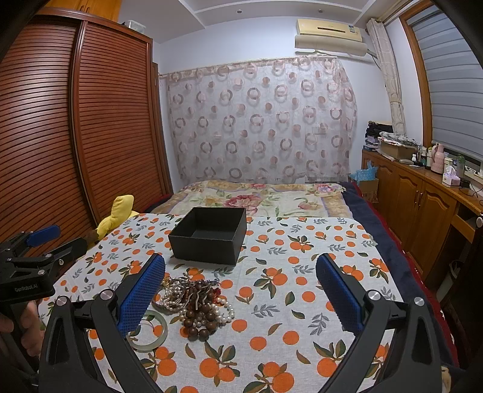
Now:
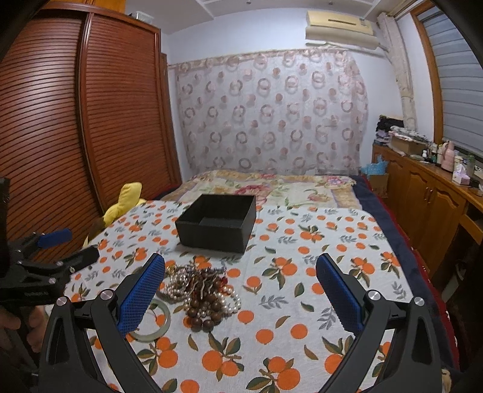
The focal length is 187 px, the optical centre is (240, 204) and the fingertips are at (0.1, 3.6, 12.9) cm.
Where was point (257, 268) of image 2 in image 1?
[249, 278]
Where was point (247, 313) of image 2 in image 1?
[240, 321]
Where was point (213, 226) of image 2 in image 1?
[205, 239]
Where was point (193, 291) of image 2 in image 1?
[188, 303]
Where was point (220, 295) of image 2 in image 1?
[214, 306]
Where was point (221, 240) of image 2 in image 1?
[213, 253]
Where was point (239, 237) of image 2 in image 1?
[230, 249]
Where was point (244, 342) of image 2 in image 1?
[238, 349]
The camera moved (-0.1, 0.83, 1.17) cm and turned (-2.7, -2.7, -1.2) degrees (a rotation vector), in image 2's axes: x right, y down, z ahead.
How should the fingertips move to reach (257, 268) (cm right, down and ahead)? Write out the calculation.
In image 1: (249, 278)
Lens distortion: small
Corrected for the turn = (249, 278) rotated by (2.7, 2.7, 1.2) degrees = (256, 268)
Parallax in x = 256 − 257 = -1 px, too small to triangulate
Estimated depth ≈ 28.7 cm
Right of the camera ≈ 2.7 cm
Down from the camera ≈ 10.3 cm
Offset = (right, down, depth) − fingertips = (2.7, 10.3, 28.7) − (0.1, 3.6, 12.9) = (2.6, 6.7, 15.8) cm
Would closing now pinch that exact spot? no
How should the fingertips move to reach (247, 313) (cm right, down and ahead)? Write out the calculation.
In image 1: (240, 321)
Lens distortion: too large to triangulate
Estimated depth ≈ 21.4 cm
Right of the camera ≈ 0.9 cm
Down from the camera ≈ 14.2 cm
Offset = (right, down, depth) − fingertips = (0.9, 14.2, 21.4) − (0.1, 3.6, 12.9) = (0.8, 10.6, 8.5) cm
Would closing now pinch that exact spot? no
